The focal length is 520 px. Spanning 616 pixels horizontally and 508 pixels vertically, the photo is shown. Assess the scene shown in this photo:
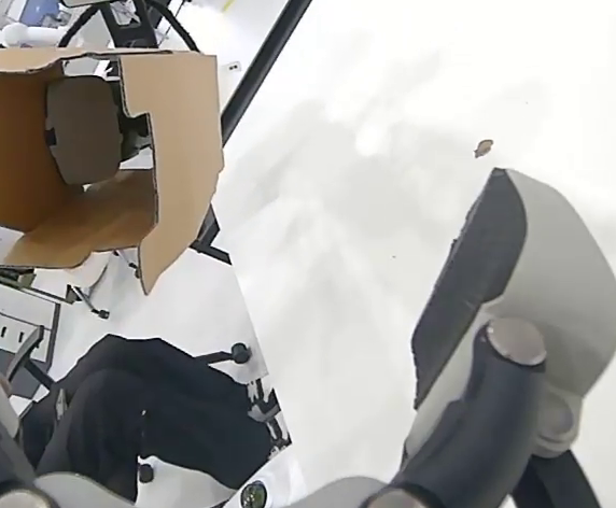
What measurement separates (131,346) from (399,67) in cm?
80.7

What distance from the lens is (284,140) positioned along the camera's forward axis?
576 millimetres

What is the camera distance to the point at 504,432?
3.07 inches

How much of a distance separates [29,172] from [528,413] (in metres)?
0.221

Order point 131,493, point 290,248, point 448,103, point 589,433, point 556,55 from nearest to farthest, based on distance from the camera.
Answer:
point 589,433 < point 556,55 < point 448,103 < point 290,248 < point 131,493

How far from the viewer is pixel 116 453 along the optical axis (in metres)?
0.961

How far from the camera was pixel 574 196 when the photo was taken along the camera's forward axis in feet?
0.939

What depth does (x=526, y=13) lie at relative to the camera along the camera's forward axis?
0.347 metres

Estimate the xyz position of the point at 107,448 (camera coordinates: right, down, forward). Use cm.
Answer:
(-35.3, 34.0, 95.1)

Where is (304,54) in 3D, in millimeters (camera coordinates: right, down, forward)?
(-4, -235, 610)

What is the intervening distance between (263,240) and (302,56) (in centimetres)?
23.9

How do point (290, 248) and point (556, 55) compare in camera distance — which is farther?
point (290, 248)

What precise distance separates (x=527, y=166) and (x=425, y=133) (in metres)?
0.095

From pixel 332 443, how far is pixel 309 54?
0.420 meters

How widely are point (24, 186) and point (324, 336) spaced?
0.251 metres

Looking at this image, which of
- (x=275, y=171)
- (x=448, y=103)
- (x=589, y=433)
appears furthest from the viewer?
(x=275, y=171)

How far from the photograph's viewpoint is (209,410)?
1.055 m

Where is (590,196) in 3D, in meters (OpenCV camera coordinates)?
(0.141, -0.028, 0.280)

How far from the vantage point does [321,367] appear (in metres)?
0.402

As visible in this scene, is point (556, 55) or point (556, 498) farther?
point (556, 55)

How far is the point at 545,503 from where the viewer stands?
0.088 metres

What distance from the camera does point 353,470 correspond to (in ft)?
1.141

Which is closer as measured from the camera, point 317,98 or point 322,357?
point 322,357
